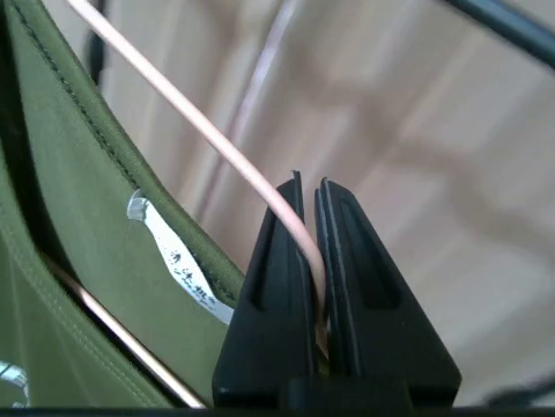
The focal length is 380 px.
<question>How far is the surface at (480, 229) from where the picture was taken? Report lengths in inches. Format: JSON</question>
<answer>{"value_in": 22.4}</answer>
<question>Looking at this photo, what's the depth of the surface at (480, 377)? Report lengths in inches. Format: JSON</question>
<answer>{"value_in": 28.5}</answer>
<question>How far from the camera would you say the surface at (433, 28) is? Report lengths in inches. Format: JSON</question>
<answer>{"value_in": 18.1}</answer>
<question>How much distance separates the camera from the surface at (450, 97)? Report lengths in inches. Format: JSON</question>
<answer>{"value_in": 19.4}</answer>
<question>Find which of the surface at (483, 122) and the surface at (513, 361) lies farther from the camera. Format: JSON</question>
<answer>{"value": "surface at (513, 361)"}</answer>
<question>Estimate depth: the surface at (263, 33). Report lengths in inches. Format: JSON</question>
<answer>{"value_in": 21.9}</answer>
